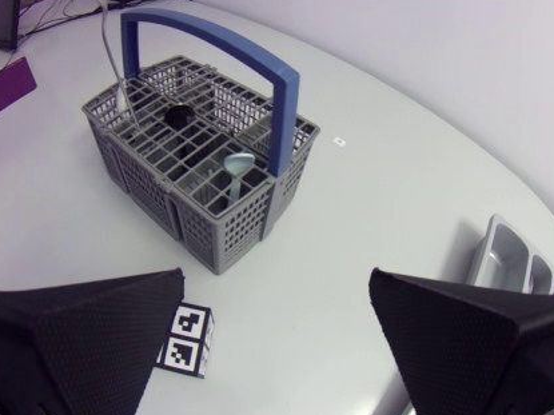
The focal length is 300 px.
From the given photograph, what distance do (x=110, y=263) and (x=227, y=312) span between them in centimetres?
14.4

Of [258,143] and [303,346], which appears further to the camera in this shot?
[303,346]

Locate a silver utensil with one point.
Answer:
(110,55)

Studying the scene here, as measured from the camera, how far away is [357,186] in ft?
1.367

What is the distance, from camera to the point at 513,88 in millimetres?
430

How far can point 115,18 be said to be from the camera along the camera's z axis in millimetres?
670

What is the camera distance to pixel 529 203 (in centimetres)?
46.9

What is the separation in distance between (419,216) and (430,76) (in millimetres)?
344

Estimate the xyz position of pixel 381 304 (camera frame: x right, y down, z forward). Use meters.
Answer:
(0.035, 0.033, 0.095)

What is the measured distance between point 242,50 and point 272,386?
289 mm

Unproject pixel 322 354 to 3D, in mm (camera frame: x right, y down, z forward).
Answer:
(46, 150, 282)

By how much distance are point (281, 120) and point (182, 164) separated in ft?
0.307

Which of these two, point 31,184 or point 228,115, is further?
point 31,184

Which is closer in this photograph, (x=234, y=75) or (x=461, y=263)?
(x=461, y=263)

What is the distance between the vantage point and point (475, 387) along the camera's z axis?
45mm

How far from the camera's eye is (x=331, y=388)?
262mm

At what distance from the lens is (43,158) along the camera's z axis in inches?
14.32

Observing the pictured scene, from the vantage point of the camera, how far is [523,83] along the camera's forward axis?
406mm
